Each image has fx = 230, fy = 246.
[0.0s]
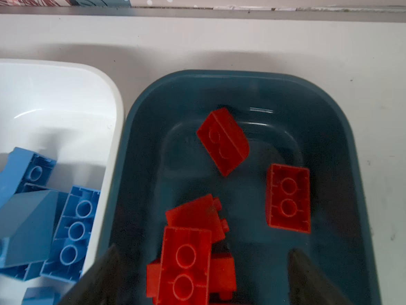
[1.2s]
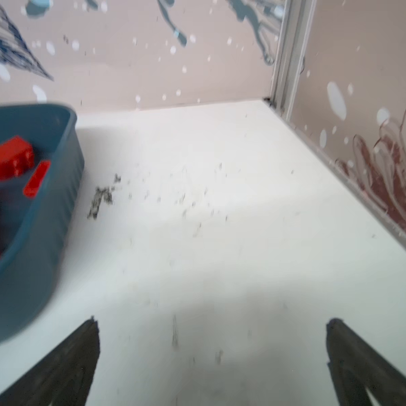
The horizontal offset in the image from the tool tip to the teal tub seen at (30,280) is 12 centimeters to the left.
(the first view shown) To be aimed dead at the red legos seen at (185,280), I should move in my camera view down.
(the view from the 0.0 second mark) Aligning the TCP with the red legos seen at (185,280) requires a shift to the left.
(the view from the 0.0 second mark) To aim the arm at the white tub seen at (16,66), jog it 15 centimeters to the left and 4 centimeters up.
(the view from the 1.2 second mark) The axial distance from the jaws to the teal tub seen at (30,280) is 5 centimeters.
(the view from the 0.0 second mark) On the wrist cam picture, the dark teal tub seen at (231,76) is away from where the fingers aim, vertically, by 4 centimeters up.
